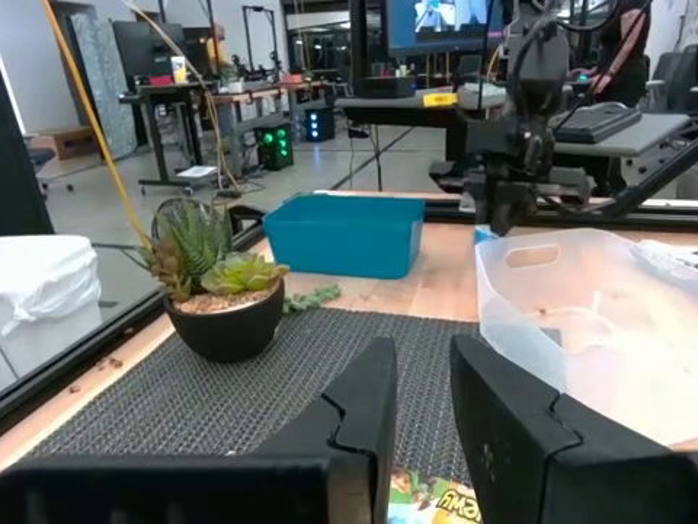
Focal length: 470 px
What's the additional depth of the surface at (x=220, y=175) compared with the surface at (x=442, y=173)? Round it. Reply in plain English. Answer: It's 366 centimetres farther away.
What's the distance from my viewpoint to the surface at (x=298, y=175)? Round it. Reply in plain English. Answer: Around 433 centimetres.
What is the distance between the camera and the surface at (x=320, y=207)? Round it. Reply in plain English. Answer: Looks like 66 centimetres.
